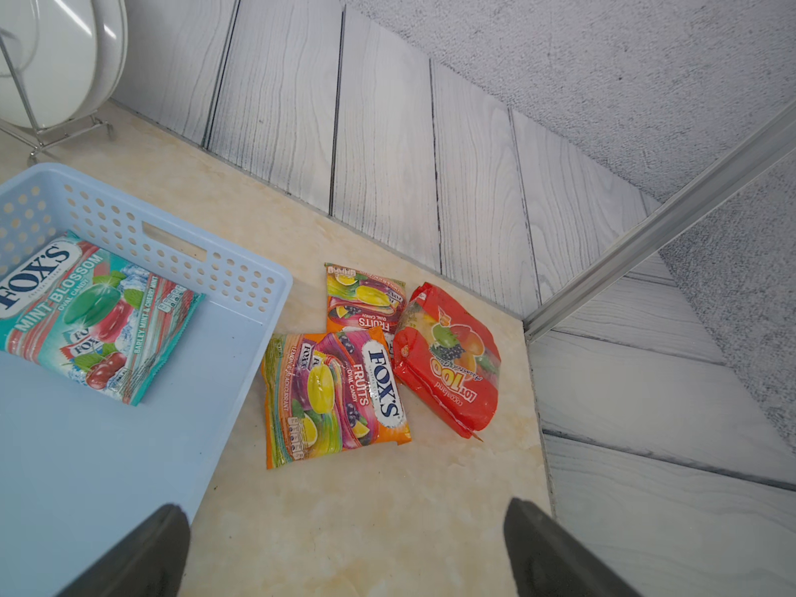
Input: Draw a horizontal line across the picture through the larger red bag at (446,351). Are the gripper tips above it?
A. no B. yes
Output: A.
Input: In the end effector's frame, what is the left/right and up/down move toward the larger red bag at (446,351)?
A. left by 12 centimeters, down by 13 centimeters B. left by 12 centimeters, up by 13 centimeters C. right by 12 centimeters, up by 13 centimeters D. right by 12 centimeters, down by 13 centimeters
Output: D.
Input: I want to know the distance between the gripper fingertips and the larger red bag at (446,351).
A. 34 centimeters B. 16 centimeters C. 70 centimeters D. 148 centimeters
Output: A.
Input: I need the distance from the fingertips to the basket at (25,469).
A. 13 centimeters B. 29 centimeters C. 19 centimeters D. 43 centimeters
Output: B.
